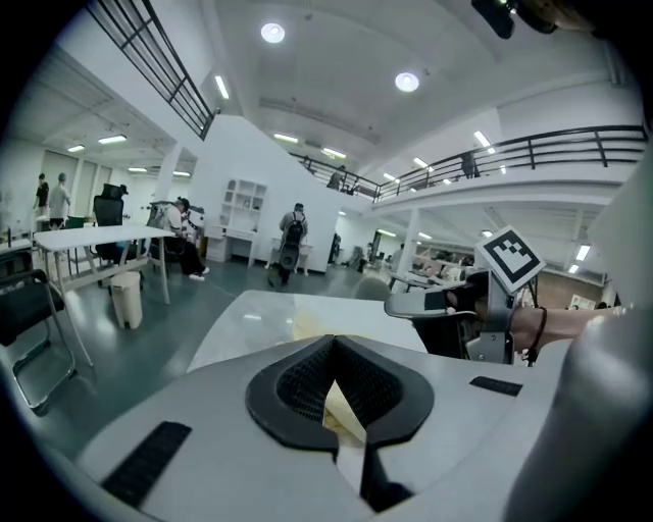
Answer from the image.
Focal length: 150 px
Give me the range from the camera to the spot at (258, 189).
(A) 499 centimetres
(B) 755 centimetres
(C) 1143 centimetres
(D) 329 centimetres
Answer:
(D) 329 centimetres
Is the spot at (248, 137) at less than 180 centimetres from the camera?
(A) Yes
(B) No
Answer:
(B) No
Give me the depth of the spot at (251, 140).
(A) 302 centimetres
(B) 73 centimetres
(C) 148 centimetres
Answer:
(A) 302 centimetres
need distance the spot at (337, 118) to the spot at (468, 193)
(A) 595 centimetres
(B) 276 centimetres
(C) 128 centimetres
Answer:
(A) 595 centimetres
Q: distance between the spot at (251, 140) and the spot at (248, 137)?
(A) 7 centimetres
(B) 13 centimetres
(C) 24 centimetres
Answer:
(B) 13 centimetres
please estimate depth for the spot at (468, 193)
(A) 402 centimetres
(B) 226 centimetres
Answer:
(B) 226 centimetres
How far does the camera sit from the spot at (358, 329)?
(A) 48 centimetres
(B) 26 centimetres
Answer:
(A) 48 centimetres
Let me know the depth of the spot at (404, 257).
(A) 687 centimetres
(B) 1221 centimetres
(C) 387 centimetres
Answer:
(C) 387 centimetres
